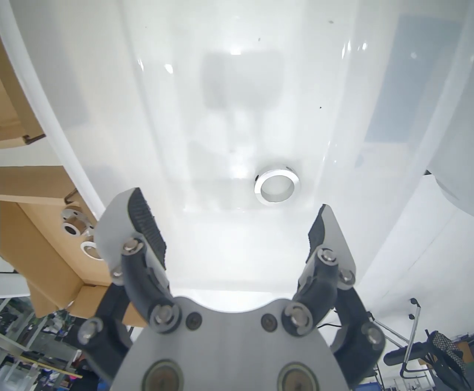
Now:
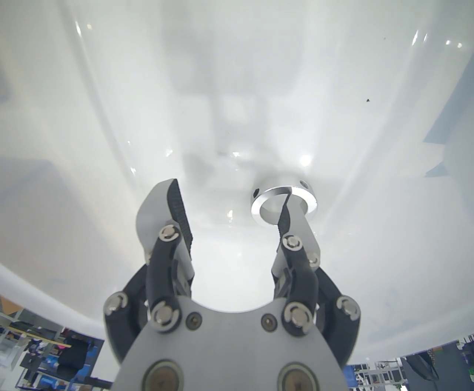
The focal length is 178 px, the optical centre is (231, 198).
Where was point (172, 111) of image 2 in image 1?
[200, 125]
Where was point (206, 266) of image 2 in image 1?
[222, 253]
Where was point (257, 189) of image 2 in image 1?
[258, 176]
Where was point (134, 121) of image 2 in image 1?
[175, 133]
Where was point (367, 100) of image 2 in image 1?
[320, 107]
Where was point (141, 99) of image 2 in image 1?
[181, 119]
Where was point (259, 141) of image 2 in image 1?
[256, 140]
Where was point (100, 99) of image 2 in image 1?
[154, 120]
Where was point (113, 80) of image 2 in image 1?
[164, 109]
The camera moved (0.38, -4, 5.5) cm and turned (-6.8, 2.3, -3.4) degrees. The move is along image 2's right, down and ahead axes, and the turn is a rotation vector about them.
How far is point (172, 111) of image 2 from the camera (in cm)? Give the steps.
In image 1: (200, 125)
Lens distortion: small
Corrected for the turn = (200, 125) rotated by (6.8, -2.3, 3.4) degrees = (196, 96)
Parallax in x = 196 - 172 = 24 px
Pixels from centre = 196 - 231 = -35 px
Depth = (focal length * move right - pixels from centre * move ahead) / parallax = (178 * 0.38 - (-35) * 5.5) / 24 = (67.64 - (-192.5)) / 24 = 260.14 / 24 = 10.8 cm
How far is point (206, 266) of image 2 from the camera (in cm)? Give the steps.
In image 1: (222, 253)
Lens distortion: small
Corrected for the turn = (222, 253) rotated by (6.8, -2.3, 3.4) degrees = (213, 230)
Parallax in y = 230 - 266 = -36 px
Pixels from centre = 230 - 198 = 32 px
Depth = (focal length * move down - pixels from centre * move ahead) / parallax = (178 * (-4) - 32 * 5.5) / (-36) = (-712 - 176) / (-36) = -888 / (-36) = 24.7 cm
